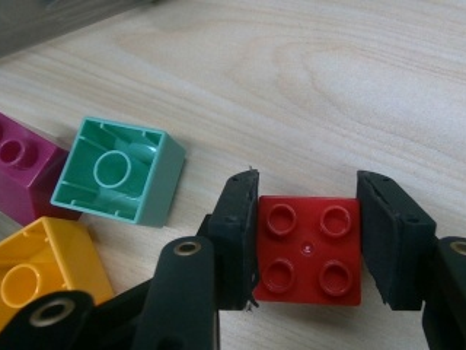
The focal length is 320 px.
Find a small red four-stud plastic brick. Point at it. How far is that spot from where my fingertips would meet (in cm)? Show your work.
Where the fingertips would meet: at (305, 193), depth ~ 11.2 cm
Small red four-stud plastic brick: at (307, 226), depth ~ 9.0 cm
Forward = object depth - fingertip depth = 9.0 - 11.2 = -2.2 cm
Right of the fingertips ~ -0.1 cm
Down from the fingertips ~ 0.8 cm
Total distance = sqrt(forward**2 + right**2 + down**2) = sqrt((-2.2)**2 + (-0.1)**2 + 0.8**2) = 2.3 cm
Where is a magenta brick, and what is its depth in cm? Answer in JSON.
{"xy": [18, 161], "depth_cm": 9.6}
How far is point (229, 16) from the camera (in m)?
0.143
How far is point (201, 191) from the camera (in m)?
0.124
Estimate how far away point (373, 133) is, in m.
0.123
